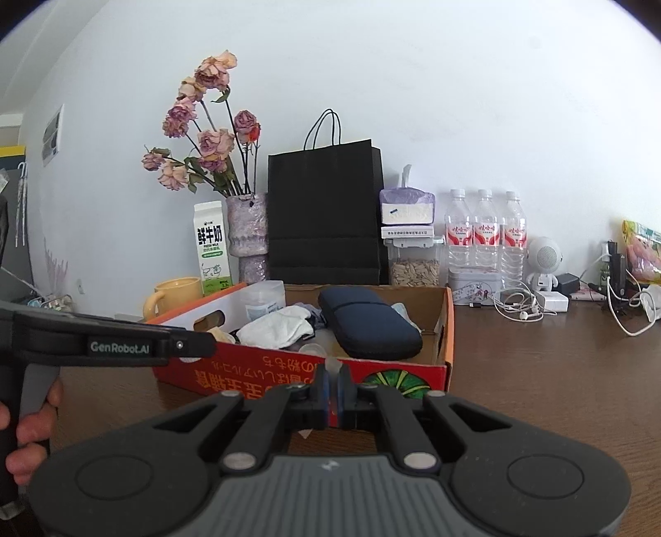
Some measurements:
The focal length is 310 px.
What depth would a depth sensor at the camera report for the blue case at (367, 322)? 26.4 cm.
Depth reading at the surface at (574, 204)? 52.7 cm.
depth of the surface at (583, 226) 53.0 cm.
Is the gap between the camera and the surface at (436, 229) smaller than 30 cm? No.
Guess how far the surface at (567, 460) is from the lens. 4.4 cm.
